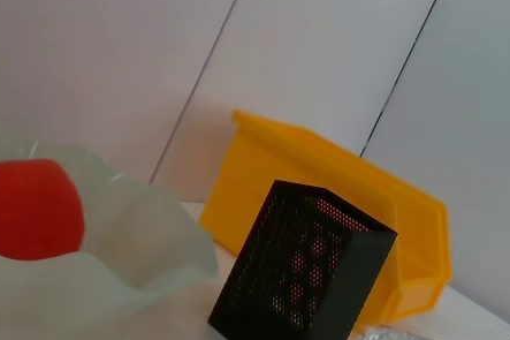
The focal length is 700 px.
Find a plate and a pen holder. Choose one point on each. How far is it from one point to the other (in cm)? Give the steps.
Plate: at (150, 250), depth ≈ 50.0 cm
Pen holder: at (304, 274), depth ≈ 45.7 cm
Offset across the image ≈ 11.1 cm
Depth offset = 50.0 - 45.7 = 4.3 cm
Distance = √(offset across the image² + depth offset²) = √(11.1² + 4.3²) = 11.9 cm
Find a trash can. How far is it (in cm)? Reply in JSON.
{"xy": [322, 176], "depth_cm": 60.3}
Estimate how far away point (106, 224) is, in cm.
51.8
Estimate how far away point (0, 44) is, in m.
0.500
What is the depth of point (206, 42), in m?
0.668
